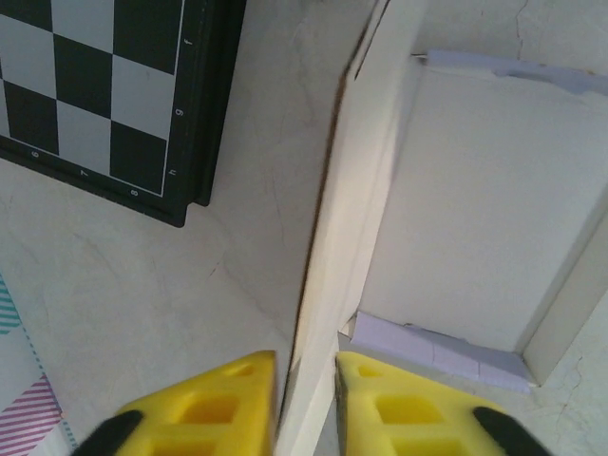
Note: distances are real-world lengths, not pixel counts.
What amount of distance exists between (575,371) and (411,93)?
0.245 meters

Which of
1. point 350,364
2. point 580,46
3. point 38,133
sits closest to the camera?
point 350,364

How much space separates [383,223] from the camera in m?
0.266

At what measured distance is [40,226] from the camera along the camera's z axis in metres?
0.351

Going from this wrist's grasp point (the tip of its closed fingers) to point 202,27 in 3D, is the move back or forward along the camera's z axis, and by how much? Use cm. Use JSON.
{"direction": "forward", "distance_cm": 10.5}

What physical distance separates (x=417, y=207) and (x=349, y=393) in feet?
0.669

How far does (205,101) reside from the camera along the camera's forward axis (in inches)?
8.90

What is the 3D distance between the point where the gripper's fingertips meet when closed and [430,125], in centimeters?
18.8

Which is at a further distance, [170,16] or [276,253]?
[276,253]

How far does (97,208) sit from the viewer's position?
0.325m

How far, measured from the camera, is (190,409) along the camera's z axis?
0.234 feet

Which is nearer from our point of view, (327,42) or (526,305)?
(327,42)

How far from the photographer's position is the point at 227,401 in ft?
0.232

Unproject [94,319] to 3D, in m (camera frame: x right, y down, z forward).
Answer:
(-0.217, 0.096, 0.392)

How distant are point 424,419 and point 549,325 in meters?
0.257

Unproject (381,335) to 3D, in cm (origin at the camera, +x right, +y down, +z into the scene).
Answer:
(6.4, 8.3, 29.1)

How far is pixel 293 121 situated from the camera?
0.250 metres

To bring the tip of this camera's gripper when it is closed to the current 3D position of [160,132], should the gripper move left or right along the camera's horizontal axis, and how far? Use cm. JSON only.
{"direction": "left", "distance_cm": 8.8}

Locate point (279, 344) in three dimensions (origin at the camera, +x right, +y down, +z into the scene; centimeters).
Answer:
(-1.8, 10.6, 34.4)

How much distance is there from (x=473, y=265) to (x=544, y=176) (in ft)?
0.243

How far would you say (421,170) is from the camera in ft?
0.801

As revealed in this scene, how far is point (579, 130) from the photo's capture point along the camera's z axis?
0.213 m

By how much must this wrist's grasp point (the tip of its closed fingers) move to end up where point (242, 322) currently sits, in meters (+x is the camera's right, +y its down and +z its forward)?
(-0.054, 0.050, 0.250)

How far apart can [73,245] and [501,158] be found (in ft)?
1.198

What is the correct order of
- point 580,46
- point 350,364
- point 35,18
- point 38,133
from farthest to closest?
point 38,133, point 35,18, point 580,46, point 350,364

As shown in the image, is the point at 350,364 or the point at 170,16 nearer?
the point at 350,364
